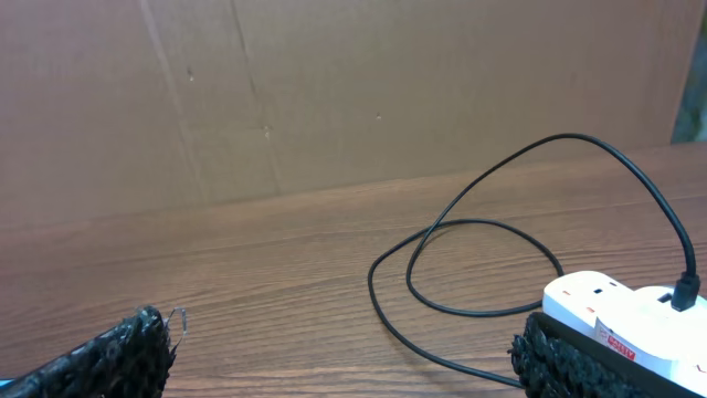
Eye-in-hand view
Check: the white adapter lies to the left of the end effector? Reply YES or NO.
NO
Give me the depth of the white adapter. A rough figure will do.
24 cm
